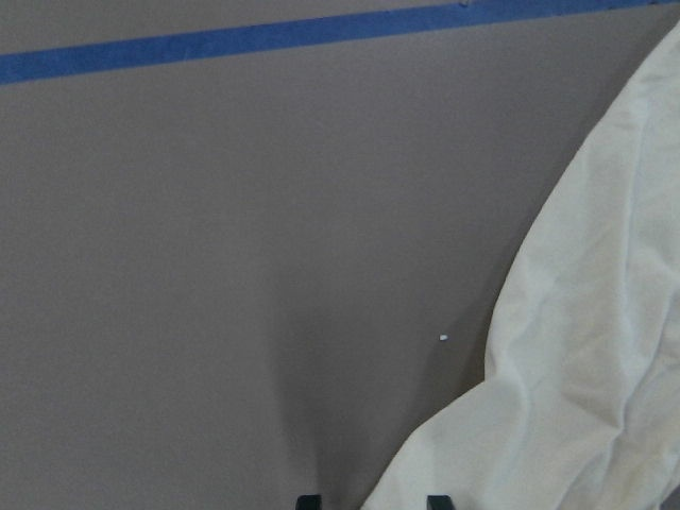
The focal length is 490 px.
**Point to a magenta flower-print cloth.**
No magenta flower-print cloth in this image

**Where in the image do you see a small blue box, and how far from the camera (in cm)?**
Not in view

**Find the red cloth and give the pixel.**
Not in the image

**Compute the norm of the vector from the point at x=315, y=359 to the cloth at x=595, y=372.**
Approximately 10.1cm

